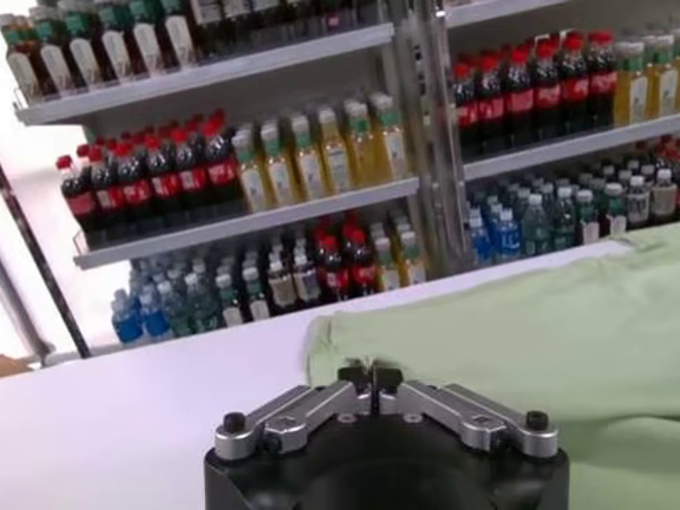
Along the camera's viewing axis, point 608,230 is 48 inches out.
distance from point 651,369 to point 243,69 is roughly 38 inches
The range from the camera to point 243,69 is 40 inches.
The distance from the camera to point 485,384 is 13 inches.
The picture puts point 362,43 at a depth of 40 inches.
